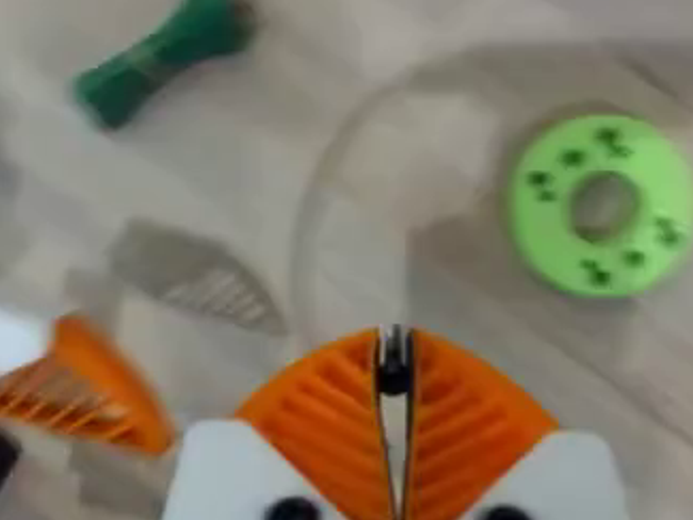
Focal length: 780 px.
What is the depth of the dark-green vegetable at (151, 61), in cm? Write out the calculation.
Physical span ≈ 9.4 cm
Edge pixels: (83, 105), (244, 1)
Span in the image = sqrt((244 - 83)^2 + (105 - 1)^2) = 192 px
Distance = focal length * physical span / span in the image = 780 * 9.4 / 192 = 38.2 cm
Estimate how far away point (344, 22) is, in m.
0.387
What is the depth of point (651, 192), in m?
0.378
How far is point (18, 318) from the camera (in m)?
0.254
